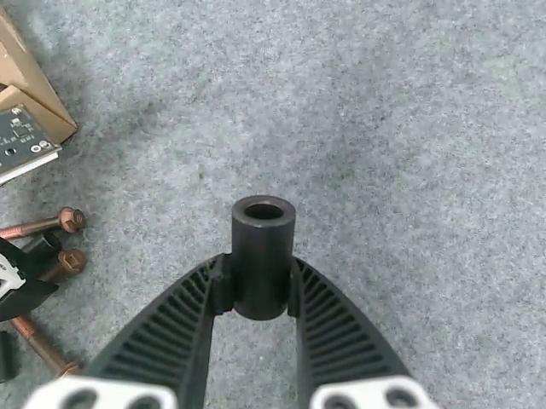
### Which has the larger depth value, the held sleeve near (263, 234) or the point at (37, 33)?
The point at (37, 33) is further away.

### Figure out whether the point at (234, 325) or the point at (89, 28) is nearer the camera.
Looks like the point at (234, 325).

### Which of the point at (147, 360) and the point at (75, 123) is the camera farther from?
the point at (75, 123)

